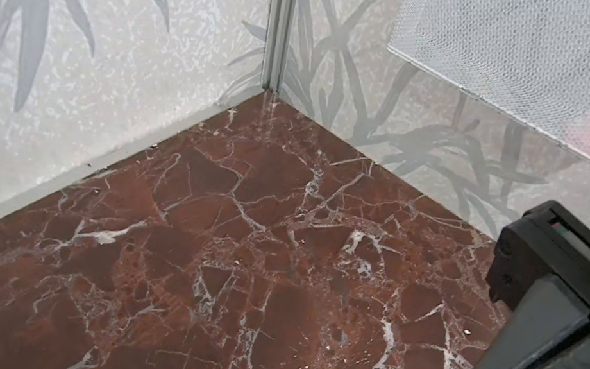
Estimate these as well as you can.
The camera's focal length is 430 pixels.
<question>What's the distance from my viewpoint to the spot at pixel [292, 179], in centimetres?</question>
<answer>70.5</answer>
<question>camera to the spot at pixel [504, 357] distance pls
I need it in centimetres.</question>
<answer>14.3</answer>
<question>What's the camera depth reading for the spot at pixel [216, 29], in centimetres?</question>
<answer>77.1</answer>
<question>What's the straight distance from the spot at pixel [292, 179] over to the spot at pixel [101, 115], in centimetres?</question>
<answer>29.3</answer>
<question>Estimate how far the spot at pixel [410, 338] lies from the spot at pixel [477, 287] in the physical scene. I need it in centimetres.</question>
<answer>15.5</answer>
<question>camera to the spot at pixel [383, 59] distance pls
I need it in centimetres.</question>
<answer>78.2</answer>
